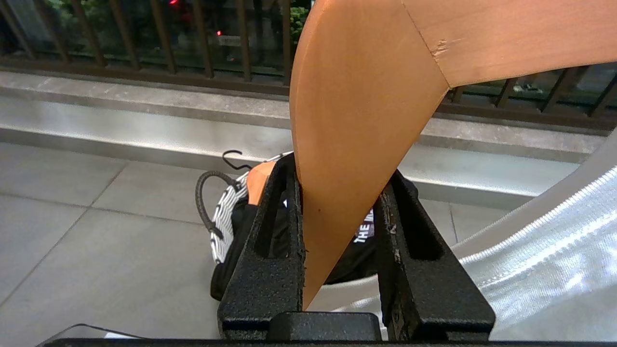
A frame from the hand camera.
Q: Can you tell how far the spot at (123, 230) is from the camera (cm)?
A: The camera is 96.2 cm from the spot at (123, 230).
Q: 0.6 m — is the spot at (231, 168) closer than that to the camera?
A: no
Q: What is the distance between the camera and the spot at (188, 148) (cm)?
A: That's 111.5 cm.
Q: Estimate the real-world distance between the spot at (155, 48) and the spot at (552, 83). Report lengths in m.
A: Around 1.177 m.
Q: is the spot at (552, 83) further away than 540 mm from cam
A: yes
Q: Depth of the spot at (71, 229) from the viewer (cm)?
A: About 95.8 cm.
